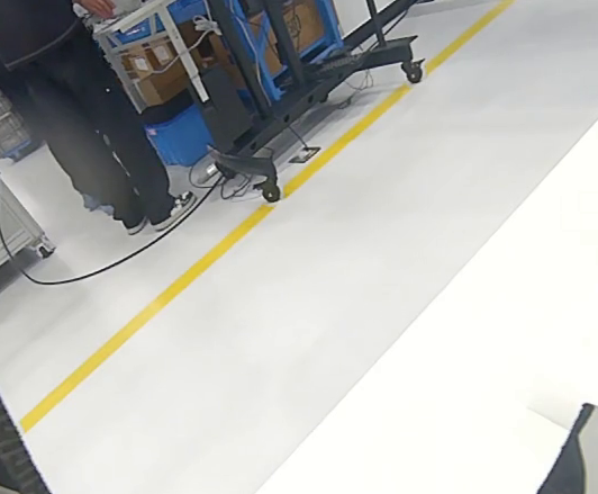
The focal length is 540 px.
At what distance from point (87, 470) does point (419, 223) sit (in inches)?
49.40

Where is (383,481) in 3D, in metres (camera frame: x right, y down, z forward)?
(0.058, 0.154, 0.338)

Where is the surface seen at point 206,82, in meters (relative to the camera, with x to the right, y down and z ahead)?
(-0.377, -0.650, 2.392)

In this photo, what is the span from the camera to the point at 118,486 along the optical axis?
1307 millimetres

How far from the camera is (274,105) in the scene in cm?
274.1

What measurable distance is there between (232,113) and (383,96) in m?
0.800

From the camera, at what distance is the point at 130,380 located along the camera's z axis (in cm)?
168.2

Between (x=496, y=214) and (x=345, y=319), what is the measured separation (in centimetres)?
56.0

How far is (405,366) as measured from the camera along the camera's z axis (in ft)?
1.373

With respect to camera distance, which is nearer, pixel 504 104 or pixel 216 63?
pixel 504 104

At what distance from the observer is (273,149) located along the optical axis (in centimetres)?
284.6

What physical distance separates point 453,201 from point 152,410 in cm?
114.9

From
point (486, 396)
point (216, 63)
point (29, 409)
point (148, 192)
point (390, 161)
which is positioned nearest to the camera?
point (486, 396)

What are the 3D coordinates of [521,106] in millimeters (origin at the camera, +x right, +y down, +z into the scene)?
(831, -516, 2176)

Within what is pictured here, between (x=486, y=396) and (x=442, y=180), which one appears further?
(x=442, y=180)

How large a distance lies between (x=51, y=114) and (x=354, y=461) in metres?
2.386

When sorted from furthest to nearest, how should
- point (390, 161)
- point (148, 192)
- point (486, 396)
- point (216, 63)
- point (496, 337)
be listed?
1. point (216, 63)
2. point (148, 192)
3. point (390, 161)
4. point (496, 337)
5. point (486, 396)

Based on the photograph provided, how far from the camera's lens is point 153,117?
10.723ft

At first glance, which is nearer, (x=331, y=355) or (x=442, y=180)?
(x=331, y=355)

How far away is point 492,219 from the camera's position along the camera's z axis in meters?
1.649

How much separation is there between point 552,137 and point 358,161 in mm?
742

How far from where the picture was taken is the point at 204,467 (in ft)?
4.097

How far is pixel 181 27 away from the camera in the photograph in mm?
2830
